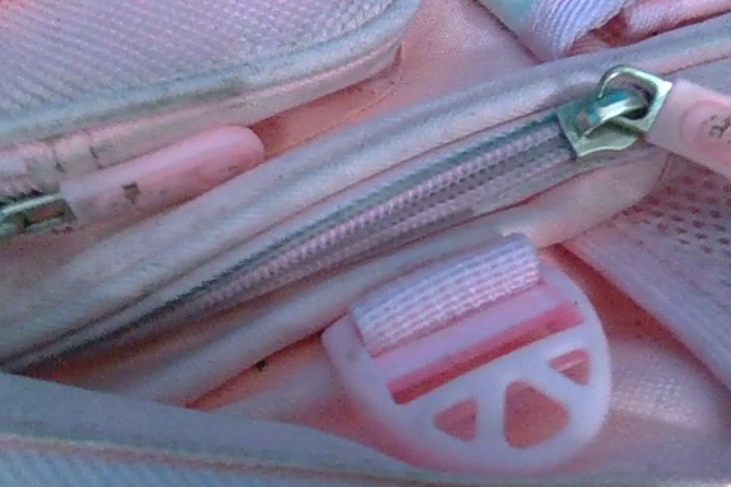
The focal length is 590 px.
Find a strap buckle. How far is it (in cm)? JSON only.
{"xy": [474, 370], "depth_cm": 7.6}
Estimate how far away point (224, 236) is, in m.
0.079
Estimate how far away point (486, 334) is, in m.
0.078
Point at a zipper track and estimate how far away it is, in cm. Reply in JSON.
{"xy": [391, 212], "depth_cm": 8.3}
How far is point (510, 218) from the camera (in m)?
0.088
